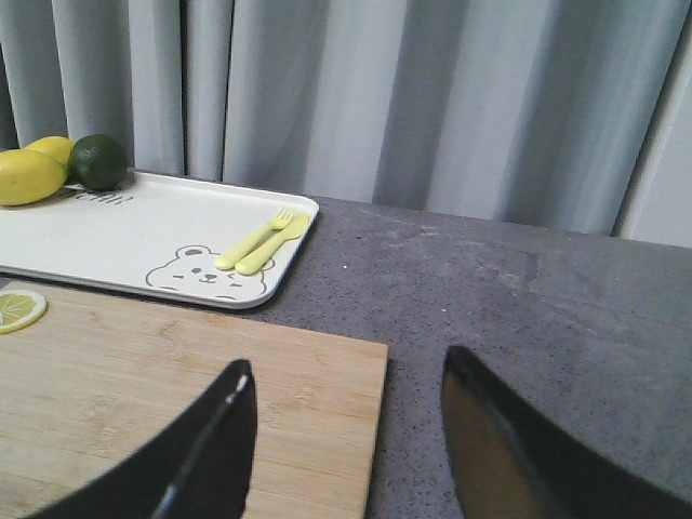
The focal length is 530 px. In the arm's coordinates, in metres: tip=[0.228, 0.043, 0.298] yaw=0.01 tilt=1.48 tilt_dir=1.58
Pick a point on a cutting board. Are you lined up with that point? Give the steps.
Cutting board: at (100, 373)
Going straight down, the gripper lands: below the image
Offset right in the image ≈ -0.163 m
Offset up in the image ≈ 0.204 m
Image right, in the arm's axes = (cos(yaw), sin(yaw)) = (cos(0.01), sin(0.01)) = (1.000, 0.010)
Image up, in the arm's axes = (-sin(yaw), cos(yaw)) = (-0.010, 1.000)
Move = offset right * image right + offset up * image up = -0.163 * (1.000, 0.010) + 0.204 * (-0.010, 1.000) = (-0.165, 0.202) m
New position = tip + move = (0.228, 0.043) + (-0.165, 0.202) = (0.063, 0.245) m
Distance to move = sqrt((-0.165)^2 + 0.202^2) = 0.261 m
Lined up (within 0.02 m)? 0.261 >= 0.02, so no
